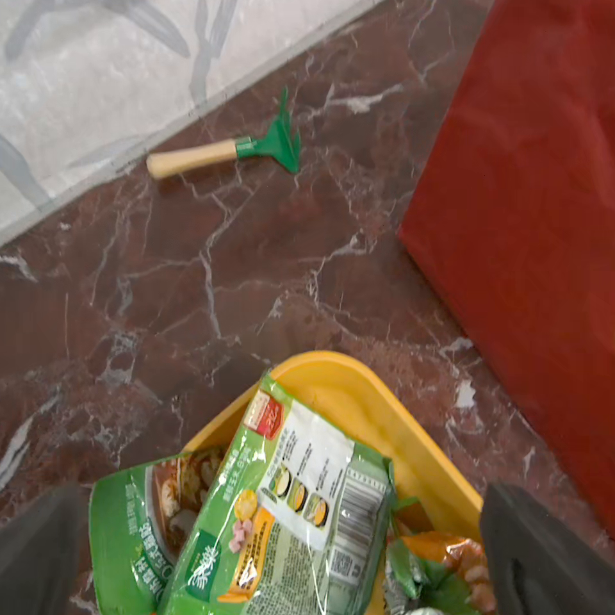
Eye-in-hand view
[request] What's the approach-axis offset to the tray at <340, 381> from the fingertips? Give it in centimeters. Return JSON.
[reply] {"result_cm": 17.6}
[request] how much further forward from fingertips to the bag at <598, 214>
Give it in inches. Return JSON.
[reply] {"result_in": 4.2}
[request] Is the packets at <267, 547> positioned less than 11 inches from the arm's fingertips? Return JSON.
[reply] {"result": true}
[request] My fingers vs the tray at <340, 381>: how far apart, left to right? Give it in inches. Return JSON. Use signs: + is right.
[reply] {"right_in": 1.7}
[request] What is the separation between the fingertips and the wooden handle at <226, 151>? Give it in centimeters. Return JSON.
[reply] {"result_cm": 37.4}
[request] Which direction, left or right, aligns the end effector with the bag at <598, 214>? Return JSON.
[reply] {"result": "right"}
